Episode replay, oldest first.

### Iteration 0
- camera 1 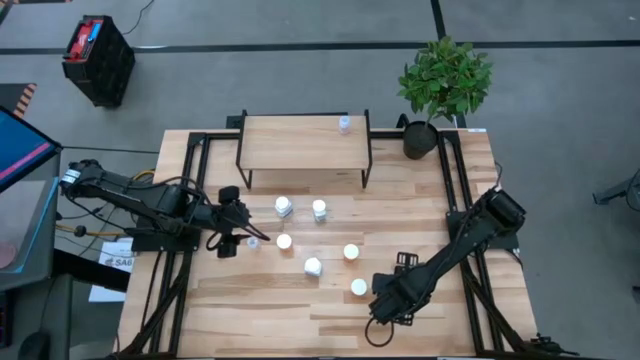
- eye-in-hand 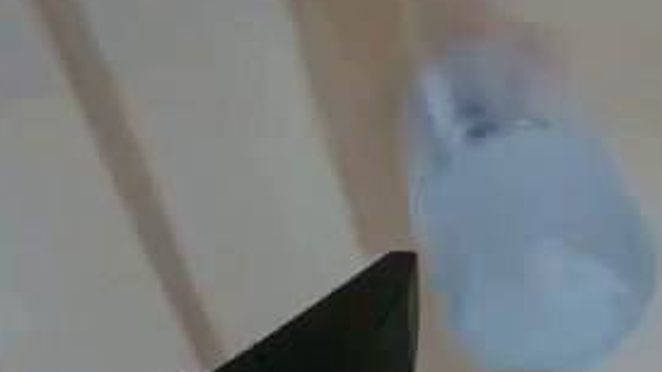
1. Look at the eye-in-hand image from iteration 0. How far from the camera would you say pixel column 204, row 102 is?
The depth is 15.9cm.
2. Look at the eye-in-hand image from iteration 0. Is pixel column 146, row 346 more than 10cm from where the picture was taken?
yes

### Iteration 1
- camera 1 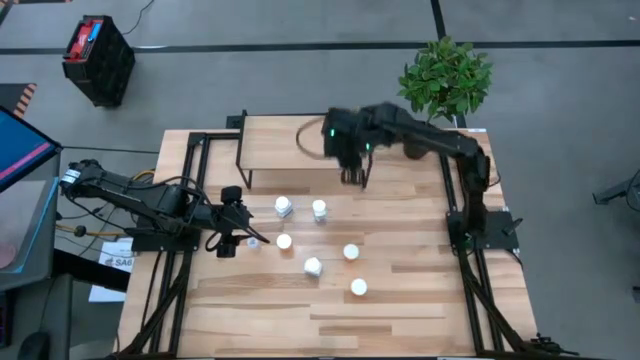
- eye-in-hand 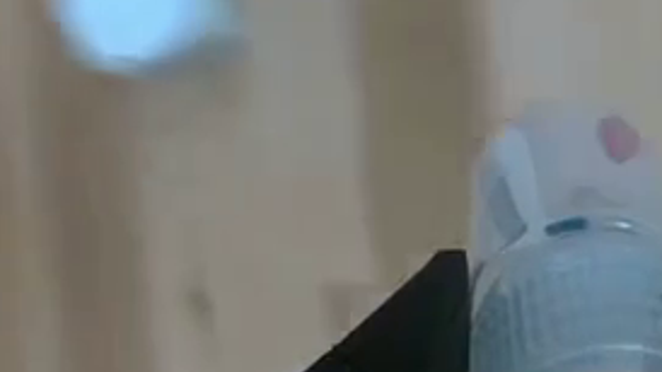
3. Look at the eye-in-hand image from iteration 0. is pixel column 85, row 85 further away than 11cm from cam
yes
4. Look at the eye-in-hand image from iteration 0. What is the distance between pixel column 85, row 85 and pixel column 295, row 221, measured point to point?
4.8cm
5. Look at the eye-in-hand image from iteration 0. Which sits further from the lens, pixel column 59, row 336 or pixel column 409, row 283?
I think pixel column 59, row 336.
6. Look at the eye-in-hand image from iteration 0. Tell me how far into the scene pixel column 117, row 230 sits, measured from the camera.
It's about 17.5cm away.
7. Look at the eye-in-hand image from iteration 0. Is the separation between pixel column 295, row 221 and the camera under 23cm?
yes
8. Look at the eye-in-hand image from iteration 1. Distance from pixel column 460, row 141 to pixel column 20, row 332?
Around 19.8cm, point to point.
